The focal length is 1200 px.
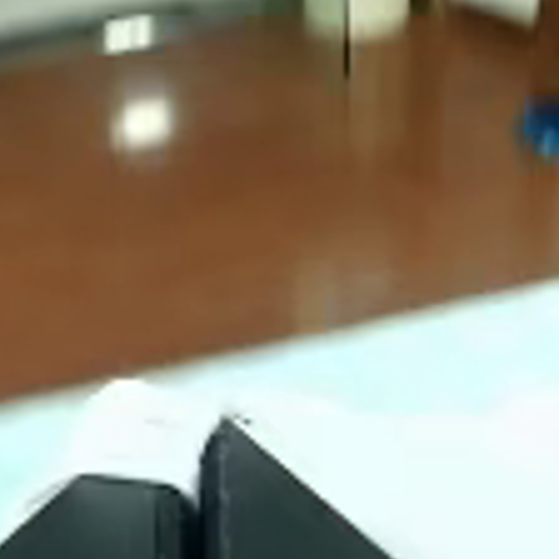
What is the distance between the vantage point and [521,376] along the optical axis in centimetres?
99.5

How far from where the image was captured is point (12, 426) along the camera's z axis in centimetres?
97.7

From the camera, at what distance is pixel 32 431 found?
3.187 ft

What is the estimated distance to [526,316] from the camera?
3.449 ft

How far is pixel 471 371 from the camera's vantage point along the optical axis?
1.002 meters
